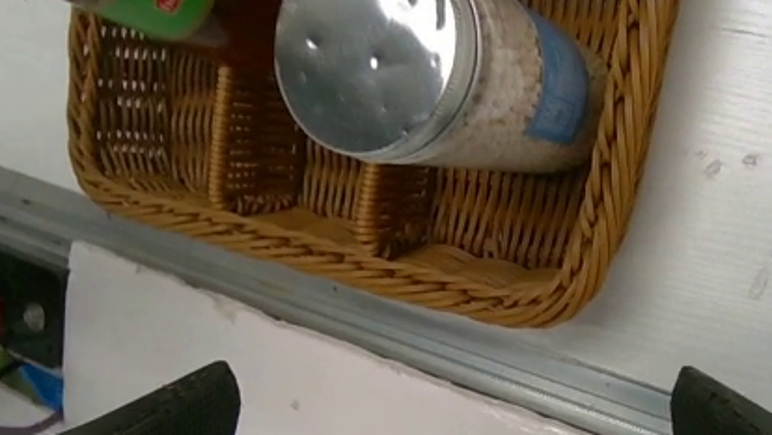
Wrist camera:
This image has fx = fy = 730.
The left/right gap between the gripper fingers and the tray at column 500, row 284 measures 13 mm right.
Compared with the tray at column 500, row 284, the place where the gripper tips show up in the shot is lower.
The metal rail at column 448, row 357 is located 223 mm from the end effector's fingertips.
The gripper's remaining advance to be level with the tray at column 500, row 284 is 113 mm.
